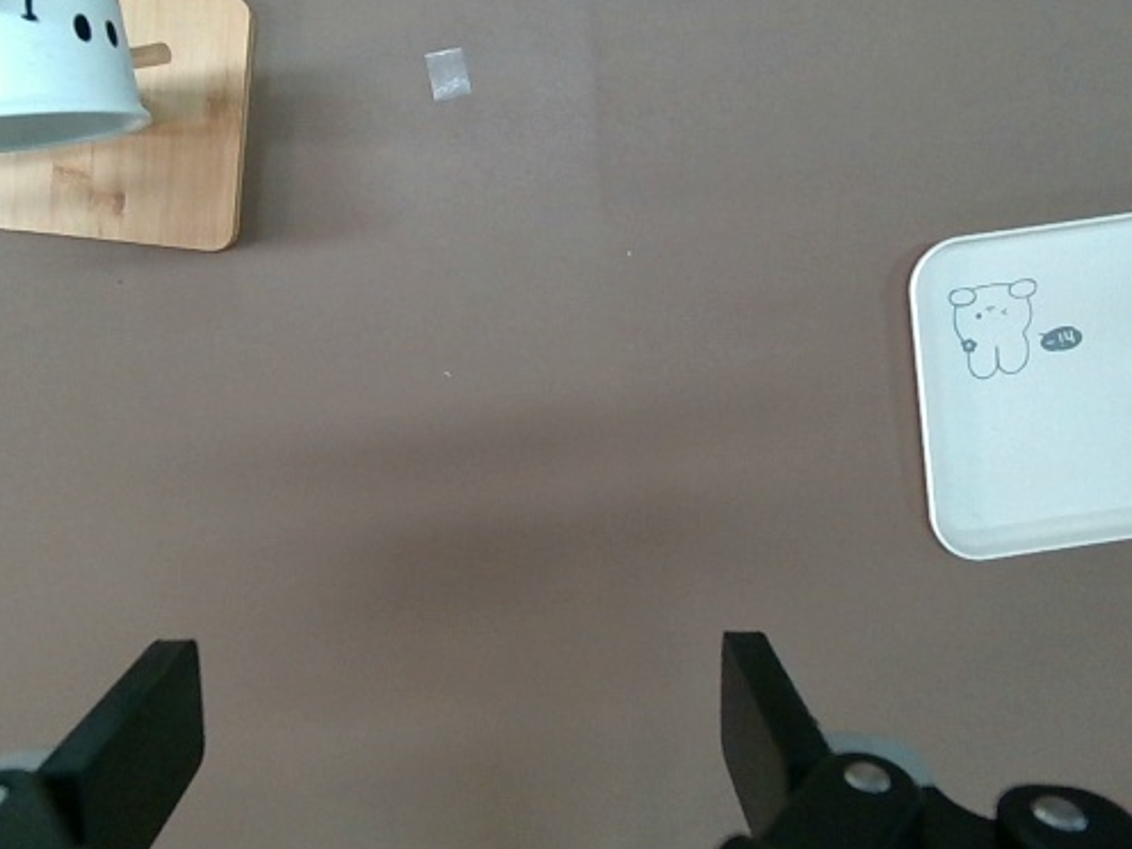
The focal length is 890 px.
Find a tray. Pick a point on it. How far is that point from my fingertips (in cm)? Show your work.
Where the fingertips would meet: pixel (467, 657), depth ≈ 16.4 cm
Tray: pixel (1080, 345), depth ≈ 58.4 cm
Forward = object depth − fingertip depth = 58.4 − 16.4 = 42.0 cm
Right of the fingertips ≈ 38.2 cm
Down from the fingertips ≈ -4.7 cm
Distance = √(forward² + right² + down²) = √(42.0² + 38.2² + (-4.7)²) = 57.0 cm
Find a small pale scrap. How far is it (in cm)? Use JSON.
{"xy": [448, 62], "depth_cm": 56.0}
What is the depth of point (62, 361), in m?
0.57
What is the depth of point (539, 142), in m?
0.57
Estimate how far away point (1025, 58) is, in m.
0.57
